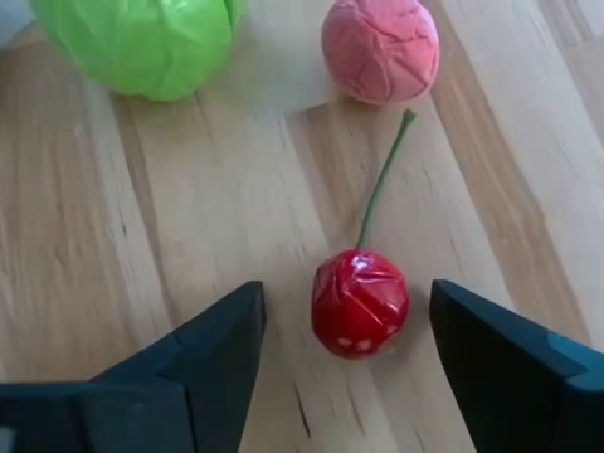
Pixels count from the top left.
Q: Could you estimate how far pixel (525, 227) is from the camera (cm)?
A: Looks like 11.6cm.
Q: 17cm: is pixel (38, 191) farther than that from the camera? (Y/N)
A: N.
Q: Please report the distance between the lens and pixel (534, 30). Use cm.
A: Maybe 12.6cm.
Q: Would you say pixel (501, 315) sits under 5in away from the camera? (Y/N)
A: Y.
